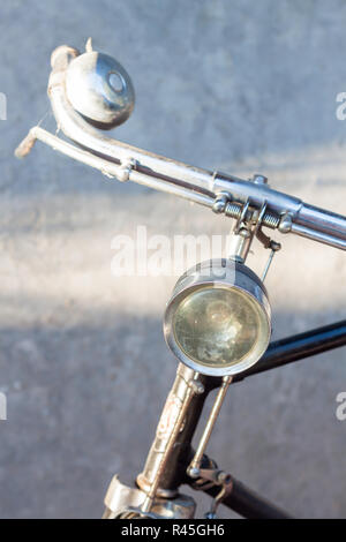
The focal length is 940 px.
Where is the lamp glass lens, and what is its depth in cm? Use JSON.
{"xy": [217, 325], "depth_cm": 84.0}
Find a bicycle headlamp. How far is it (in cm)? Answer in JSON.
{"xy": [218, 318], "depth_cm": 83.9}
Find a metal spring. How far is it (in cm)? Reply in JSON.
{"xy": [265, 220], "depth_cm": 86.4}
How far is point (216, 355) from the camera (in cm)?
84.7
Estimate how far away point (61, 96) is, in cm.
88.1
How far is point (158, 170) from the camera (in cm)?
88.5
